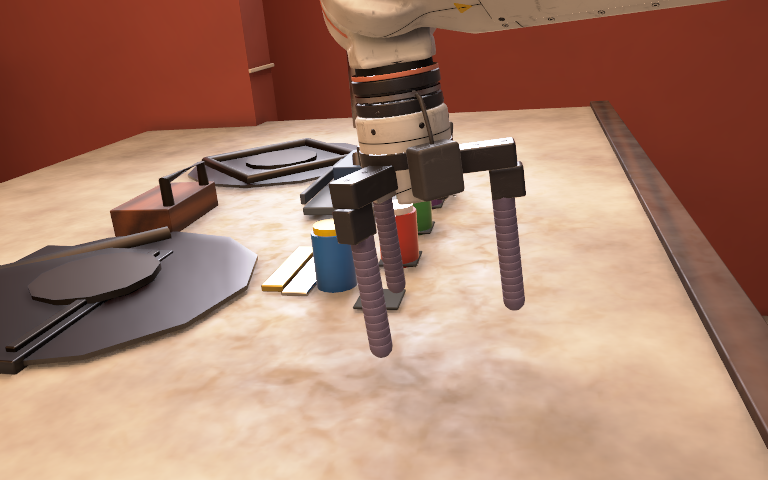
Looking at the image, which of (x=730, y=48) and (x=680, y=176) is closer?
(x=730, y=48)

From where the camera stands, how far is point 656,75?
2.335m

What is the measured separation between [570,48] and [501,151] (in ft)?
6.790

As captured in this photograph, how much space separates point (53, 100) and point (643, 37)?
1.909m

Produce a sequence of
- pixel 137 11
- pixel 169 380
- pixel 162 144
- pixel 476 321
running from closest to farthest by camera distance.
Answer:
pixel 169 380, pixel 476 321, pixel 162 144, pixel 137 11

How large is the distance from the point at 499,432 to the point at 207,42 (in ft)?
5.086

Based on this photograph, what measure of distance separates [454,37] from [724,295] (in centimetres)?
200.1

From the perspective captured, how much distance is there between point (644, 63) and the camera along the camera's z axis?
2.330 metres

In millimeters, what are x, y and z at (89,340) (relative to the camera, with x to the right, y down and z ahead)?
(-271, 93, 614)

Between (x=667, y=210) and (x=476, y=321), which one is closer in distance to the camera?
(x=476, y=321)

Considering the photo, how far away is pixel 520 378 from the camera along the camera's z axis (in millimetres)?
510

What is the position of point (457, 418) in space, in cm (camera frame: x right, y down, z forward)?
(5.2, 12.5, 46.7)

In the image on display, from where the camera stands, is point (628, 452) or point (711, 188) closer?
point (628, 452)

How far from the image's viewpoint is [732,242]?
247.6 cm

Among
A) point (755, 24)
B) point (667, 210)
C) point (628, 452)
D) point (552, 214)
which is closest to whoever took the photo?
point (628, 452)

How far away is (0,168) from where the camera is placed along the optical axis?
2015 mm

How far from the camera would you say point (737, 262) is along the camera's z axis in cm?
249.7

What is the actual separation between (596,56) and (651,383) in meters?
2.087

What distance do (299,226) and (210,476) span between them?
0.519 meters

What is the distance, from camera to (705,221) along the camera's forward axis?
2470mm

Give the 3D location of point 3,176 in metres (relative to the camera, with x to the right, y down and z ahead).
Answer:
(-1.156, -0.193, 2.023)

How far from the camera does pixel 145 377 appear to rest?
1.827ft

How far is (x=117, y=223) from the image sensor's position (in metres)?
0.929
